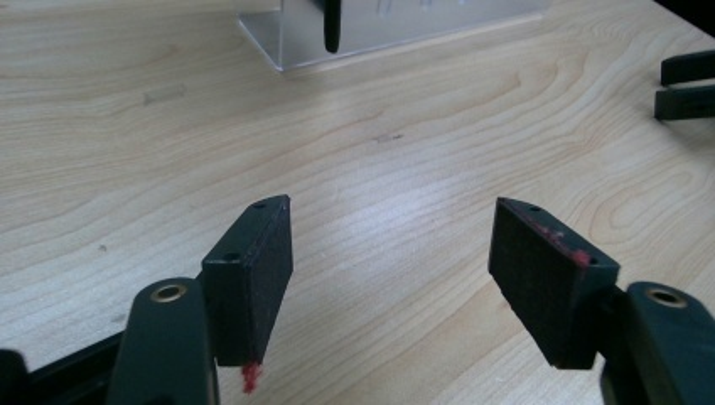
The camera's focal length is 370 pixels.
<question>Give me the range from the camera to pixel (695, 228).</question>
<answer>around 22.5 cm</answer>
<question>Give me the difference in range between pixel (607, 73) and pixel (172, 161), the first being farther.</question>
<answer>around 14.2 cm</answer>
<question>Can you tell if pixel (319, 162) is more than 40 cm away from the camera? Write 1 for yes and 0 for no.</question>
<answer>0</answer>
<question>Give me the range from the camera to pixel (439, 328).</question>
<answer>around 15.6 cm</answer>
